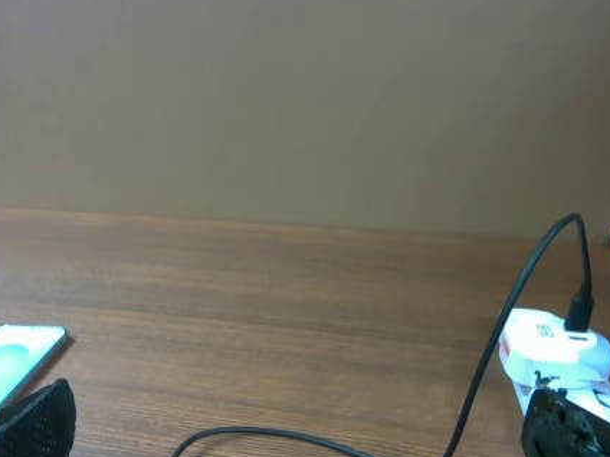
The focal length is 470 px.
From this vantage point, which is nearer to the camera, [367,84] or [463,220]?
[367,84]

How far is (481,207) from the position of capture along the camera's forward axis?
2.016 feet

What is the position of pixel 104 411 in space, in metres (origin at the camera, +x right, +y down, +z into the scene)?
(-0.146, 0.134, 0.334)

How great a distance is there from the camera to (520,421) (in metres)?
0.331

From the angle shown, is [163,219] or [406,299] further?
[163,219]

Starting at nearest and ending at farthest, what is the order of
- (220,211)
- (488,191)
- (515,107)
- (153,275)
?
(153,275)
(515,107)
(488,191)
(220,211)

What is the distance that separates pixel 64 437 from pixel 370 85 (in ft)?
1.765

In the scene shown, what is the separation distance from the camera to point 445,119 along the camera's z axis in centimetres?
57.3

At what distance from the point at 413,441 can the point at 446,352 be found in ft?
0.352

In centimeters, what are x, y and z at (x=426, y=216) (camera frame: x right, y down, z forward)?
(16.3, -1.6, 62.8)

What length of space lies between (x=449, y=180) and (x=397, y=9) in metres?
0.215

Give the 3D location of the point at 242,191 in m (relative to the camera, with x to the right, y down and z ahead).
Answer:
(-0.086, -0.050, 0.643)

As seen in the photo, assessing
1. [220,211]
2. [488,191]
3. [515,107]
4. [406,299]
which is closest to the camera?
[406,299]

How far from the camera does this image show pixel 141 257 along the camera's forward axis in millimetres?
556

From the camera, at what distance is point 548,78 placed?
1.774 ft

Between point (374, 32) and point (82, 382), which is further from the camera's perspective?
point (374, 32)

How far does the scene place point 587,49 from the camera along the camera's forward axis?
52.3 centimetres

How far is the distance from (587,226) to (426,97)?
10.84 inches

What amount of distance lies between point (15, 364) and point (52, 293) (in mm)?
123

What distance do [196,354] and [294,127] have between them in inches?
12.68

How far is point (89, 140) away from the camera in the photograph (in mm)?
639

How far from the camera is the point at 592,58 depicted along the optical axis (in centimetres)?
52.6

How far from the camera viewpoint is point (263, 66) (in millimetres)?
572
